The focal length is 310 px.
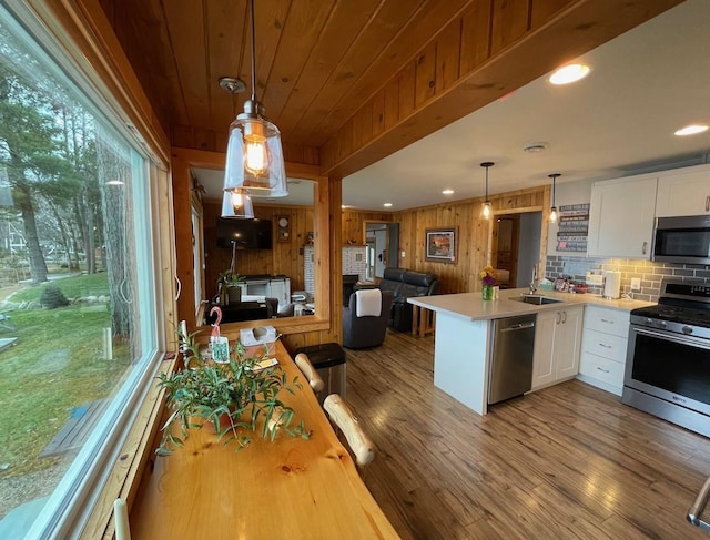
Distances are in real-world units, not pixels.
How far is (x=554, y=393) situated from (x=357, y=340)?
237cm

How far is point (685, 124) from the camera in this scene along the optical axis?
2.11 metres

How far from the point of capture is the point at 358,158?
205cm

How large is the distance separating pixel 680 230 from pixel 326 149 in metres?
3.27

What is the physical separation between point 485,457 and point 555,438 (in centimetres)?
67

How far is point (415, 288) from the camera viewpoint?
19.1ft

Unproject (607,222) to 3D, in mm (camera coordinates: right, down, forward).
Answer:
(2761, -522, 3354)

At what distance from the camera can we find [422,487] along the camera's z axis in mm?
1939

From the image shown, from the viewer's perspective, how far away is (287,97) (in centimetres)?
172

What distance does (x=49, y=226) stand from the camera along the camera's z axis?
2.55 ft

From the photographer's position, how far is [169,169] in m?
1.93

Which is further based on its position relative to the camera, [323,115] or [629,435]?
[629,435]

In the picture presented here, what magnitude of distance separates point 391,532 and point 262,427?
0.63 metres

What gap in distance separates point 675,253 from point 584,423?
179 cm

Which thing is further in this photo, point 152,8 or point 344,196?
point 344,196

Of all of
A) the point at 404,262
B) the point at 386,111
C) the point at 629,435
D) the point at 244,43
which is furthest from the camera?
the point at 404,262

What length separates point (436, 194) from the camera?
5.15m

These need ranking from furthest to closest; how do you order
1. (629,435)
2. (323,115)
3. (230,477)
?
(629,435) → (323,115) → (230,477)

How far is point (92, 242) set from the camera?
1.07 meters

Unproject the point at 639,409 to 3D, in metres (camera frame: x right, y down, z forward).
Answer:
(2.62, 1.29, 2.82)

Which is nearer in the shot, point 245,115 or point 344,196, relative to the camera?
point 245,115

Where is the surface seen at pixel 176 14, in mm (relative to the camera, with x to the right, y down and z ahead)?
(-635, -910, 1094)

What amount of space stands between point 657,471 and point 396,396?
1916 mm
